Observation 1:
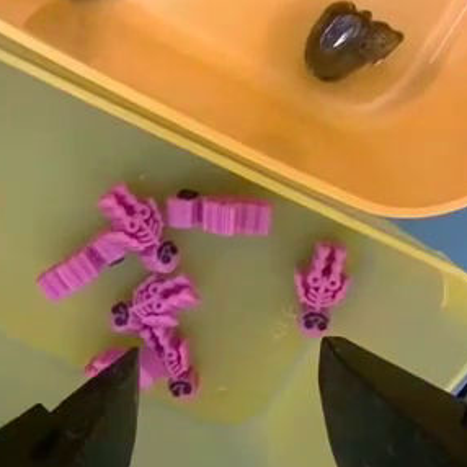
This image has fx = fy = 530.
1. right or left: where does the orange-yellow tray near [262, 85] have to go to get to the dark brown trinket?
right
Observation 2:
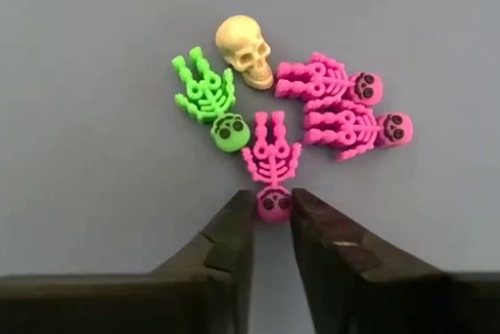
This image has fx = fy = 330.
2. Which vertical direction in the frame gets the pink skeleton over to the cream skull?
up
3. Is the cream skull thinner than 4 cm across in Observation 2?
Yep
